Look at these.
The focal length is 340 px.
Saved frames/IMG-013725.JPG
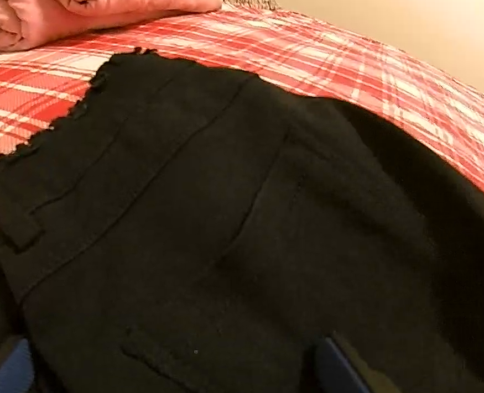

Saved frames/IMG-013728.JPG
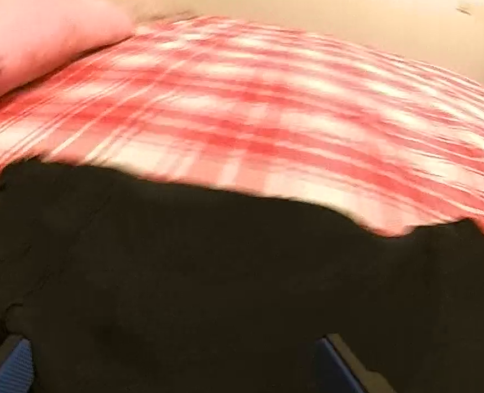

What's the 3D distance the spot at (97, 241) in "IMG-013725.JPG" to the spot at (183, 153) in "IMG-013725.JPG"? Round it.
The estimated distance from the spot at (183, 153) in "IMG-013725.JPG" to the spot at (97, 241) in "IMG-013725.JPG" is 0.05 m.
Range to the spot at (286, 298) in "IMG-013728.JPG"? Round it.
Measured from the camera, the spot at (286, 298) in "IMG-013728.JPG" is 0.16 m away.
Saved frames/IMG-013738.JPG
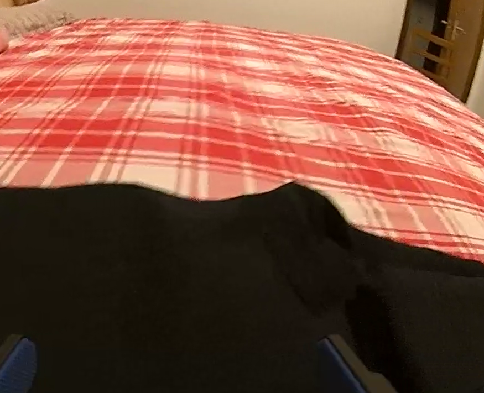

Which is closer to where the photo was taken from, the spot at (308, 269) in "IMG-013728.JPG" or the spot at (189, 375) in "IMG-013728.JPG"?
When the spot at (308, 269) in "IMG-013728.JPG" and the spot at (189, 375) in "IMG-013728.JPG" are compared by distance to the camera, the closer is the spot at (189, 375) in "IMG-013728.JPG".
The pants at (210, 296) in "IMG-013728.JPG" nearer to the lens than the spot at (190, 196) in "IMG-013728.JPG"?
yes
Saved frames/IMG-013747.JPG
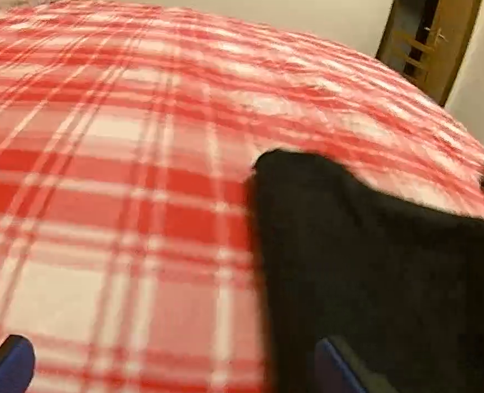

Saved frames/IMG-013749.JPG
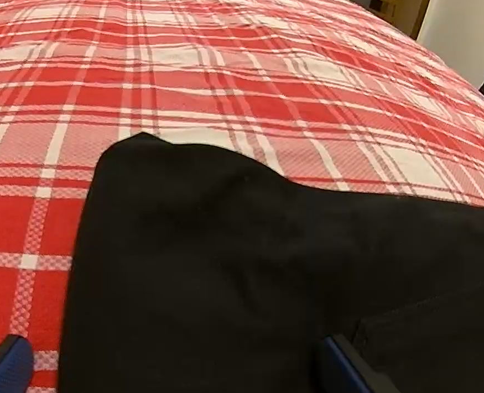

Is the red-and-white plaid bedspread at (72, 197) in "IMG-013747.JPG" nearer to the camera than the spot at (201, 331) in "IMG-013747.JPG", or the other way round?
The spot at (201, 331) in "IMG-013747.JPG" and the red-and-white plaid bedspread at (72, 197) in "IMG-013747.JPG" differ in depth, and the closer of them is the spot at (201, 331) in "IMG-013747.JPG".
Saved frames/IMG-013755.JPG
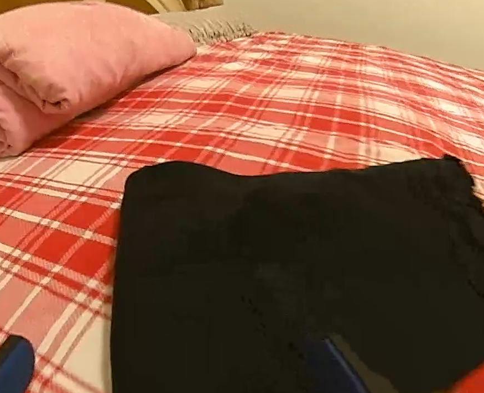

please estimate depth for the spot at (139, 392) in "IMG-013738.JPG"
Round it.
From the lens, the spot at (139, 392) in "IMG-013738.JPG" is about 0.12 m away.
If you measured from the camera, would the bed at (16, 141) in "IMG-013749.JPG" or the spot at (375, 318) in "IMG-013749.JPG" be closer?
Of the bed at (16, 141) in "IMG-013749.JPG" and the spot at (375, 318) in "IMG-013749.JPG", the shallower in depth is the spot at (375, 318) in "IMG-013749.JPG".
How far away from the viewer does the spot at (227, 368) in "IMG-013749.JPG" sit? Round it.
Relative to the camera, the spot at (227, 368) in "IMG-013749.JPG" sits at a depth of 0.09 m.
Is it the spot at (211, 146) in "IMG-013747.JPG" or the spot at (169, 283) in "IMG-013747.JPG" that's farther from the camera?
Between the spot at (211, 146) in "IMG-013747.JPG" and the spot at (169, 283) in "IMG-013747.JPG", the object deeper in the scene is the spot at (211, 146) in "IMG-013747.JPG".
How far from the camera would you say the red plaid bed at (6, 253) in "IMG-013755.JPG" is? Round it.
Looking through the camera, the red plaid bed at (6, 253) in "IMG-013755.JPG" is about 0.24 m away.
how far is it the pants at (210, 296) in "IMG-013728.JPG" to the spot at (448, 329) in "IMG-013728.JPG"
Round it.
The actual distance between the pants at (210, 296) in "IMG-013728.JPG" and the spot at (448, 329) in "IMG-013728.JPG" is close to 0.14 m.
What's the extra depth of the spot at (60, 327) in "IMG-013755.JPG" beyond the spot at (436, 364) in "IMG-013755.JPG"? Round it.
Behind the spot at (436, 364) in "IMG-013755.JPG", at a greater camera distance, sits the spot at (60, 327) in "IMG-013755.JPG", by 0.05 m.
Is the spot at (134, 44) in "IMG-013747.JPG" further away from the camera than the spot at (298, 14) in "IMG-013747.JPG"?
no
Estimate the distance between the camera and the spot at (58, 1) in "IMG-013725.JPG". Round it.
Looking through the camera, the spot at (58, 1) in "IMG-013725.JPG" is about 0.35 m away.
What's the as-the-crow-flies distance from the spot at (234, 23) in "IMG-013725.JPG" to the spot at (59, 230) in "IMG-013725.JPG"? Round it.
A straight line from the spot at (234, 23) in "IMG-013725.JPG" to the spot at (59, 230) in "IMG-013725.JPG" would be 0.65 m long.
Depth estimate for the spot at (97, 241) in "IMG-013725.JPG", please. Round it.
The picture puts the spot at (97, 241) in "IMG-013725.JPG" at a depth of 0.11 m.
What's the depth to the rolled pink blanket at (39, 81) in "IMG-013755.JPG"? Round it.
The z-distance from the camera to the rolled pink blanket at (39, 81) in "IMG-013755.JPG" is 0.36 m.
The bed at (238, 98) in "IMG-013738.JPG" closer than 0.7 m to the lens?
yes
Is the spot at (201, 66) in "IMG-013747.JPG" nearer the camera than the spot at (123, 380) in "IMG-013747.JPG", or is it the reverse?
Looking at the spot at (201, 66) in "IMG-013747.JPG" and the spot at (123, 380) in "IMG-013747.JPG", the camera sits closer to the spot at (123, 380) in "IMG-013747.JPG".
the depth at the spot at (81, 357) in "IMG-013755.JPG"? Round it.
Along the camera's viewing axis, the spot at (81, 357) in "IMG-013755.JPG" is 0.17 m out.
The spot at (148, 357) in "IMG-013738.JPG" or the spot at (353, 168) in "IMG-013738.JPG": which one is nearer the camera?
For the spot at (148, 357) in "IMG-013738.JPG" versus the spot at (353, 168) in "IMG-013738.JPG", closer to the camera is the spot at (148, 357) in "IMG-013738.JPG".
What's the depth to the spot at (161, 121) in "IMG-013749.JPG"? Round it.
The distance from the camera to the spot at (161, 121) in "IMG-013749.JPG" is 0.22 m.
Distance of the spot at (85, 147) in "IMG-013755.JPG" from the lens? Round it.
Looking through the camera, the spot at (85, 147) in "IMG-013755.JPG" is about 0.40 m away.
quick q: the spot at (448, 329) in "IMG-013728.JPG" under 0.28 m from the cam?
yes
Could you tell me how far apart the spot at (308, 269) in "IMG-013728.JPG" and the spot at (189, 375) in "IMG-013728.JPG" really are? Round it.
In the real scene, the spot at (308, 269) in "IMG-013728.JPG" and the spot at (189, 375) in "IMG-013728.JPG" are separated by 0.08 m, point to point.
